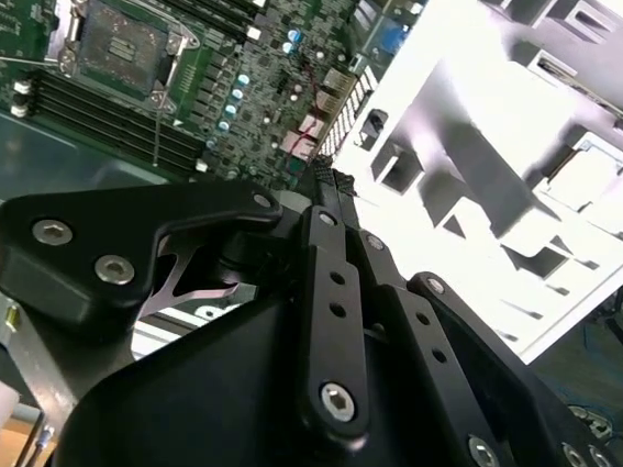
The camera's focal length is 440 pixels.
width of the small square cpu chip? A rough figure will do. 60 millimetres.
